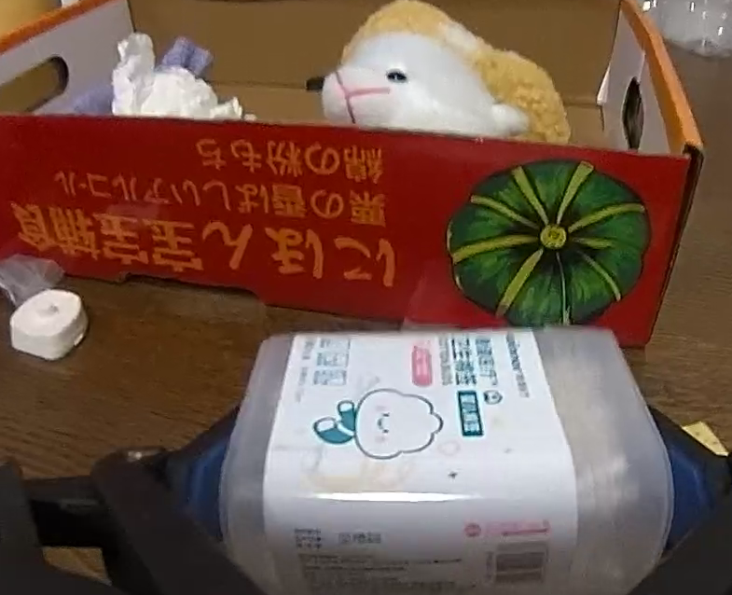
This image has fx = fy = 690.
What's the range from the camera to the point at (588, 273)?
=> The camera is 19.8 centimetres from the point at (588, 273).
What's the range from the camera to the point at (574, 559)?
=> The camera is 9.6 centimetres from the point at (574, 559).
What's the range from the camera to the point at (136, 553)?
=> The camera is 7.1 centimetres from the point at (136, 553).
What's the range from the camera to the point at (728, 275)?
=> The camera is 24.5 centimetres from the point at (728, 275).
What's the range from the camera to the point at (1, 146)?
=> The camera is 22.7 centimetres from the point at (1, 146).
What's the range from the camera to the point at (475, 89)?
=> The camera is 23.9 centimetres from the point at (475, 89).
